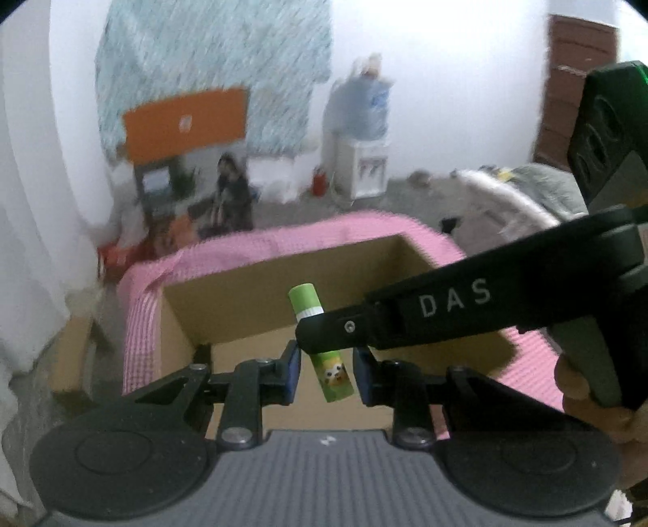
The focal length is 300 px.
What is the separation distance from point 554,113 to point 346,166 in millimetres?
2332

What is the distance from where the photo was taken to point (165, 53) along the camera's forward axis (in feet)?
3.684

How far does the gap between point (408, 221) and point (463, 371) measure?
593mm

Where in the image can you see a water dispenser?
(361, 162)

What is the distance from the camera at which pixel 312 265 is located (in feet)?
1.245

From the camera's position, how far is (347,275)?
1.349 ft

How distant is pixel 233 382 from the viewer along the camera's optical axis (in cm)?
8.7

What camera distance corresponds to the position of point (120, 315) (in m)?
1.014

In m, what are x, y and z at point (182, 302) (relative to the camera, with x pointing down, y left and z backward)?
(0.031, 0.178, -0.338)

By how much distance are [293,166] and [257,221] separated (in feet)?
1.610

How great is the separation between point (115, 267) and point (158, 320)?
117.7 cm

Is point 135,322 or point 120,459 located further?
point 135,322

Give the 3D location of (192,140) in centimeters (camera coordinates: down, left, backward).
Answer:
(-49.9, 49.3, -94.1)

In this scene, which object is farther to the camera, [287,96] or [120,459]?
[287,96]

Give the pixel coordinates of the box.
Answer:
(283,300)

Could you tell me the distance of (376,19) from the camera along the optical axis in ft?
4.457

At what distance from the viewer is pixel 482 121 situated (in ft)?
6.714

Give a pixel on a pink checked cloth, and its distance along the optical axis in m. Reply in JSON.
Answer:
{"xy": [525, 364], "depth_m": 0.355}

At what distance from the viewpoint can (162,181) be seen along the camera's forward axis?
38.39 inches

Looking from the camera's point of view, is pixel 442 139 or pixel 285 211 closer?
pixel 285 211
